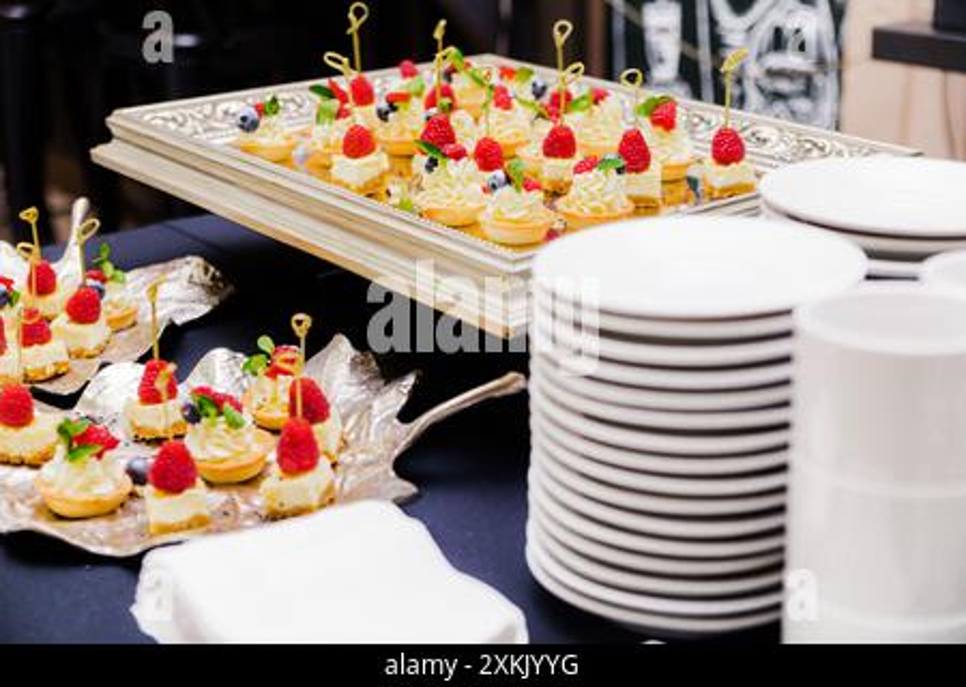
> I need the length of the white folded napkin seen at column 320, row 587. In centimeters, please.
18.5
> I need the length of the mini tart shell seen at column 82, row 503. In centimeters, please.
4.6
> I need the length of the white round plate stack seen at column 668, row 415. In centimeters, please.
20.3
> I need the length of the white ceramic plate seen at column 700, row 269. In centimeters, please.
16.9
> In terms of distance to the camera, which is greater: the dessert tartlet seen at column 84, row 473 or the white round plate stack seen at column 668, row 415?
dessert tartlet
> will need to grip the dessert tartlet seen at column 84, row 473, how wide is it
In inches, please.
2.0
